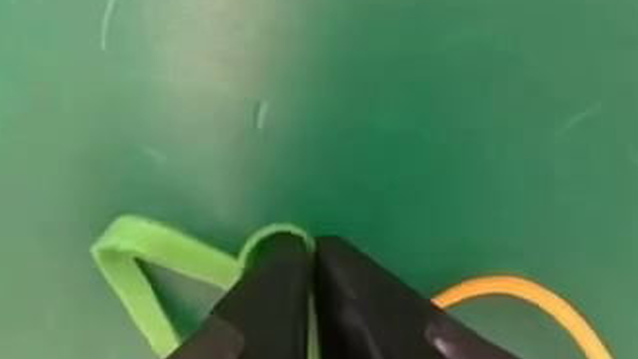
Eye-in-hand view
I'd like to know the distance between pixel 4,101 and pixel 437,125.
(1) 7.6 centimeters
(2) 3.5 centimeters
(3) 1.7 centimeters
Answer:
(1)
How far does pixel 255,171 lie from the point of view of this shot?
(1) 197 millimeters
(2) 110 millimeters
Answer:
(2)
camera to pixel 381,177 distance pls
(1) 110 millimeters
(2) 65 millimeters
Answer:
(1)
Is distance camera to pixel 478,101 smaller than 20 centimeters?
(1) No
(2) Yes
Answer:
(2)
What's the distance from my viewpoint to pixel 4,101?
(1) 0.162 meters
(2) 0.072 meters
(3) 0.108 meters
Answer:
(3)
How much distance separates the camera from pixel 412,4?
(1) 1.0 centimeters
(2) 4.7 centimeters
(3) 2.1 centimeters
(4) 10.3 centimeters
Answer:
(4)
